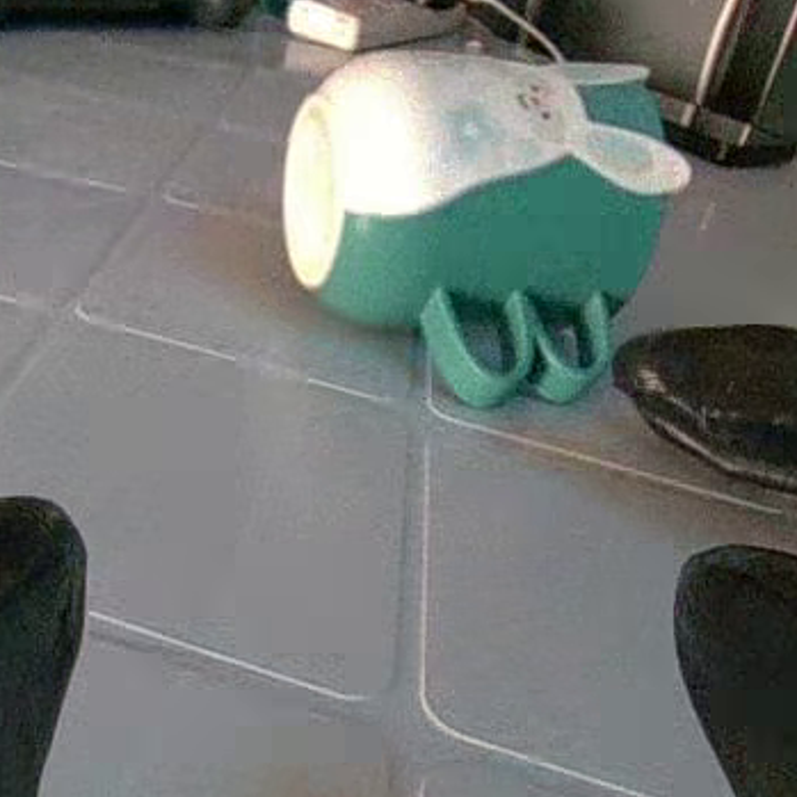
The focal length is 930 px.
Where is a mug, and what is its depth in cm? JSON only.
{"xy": [473, 181], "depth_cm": 24.2}
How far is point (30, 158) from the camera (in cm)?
37.0
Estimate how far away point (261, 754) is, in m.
0.156
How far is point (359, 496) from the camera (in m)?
0.219
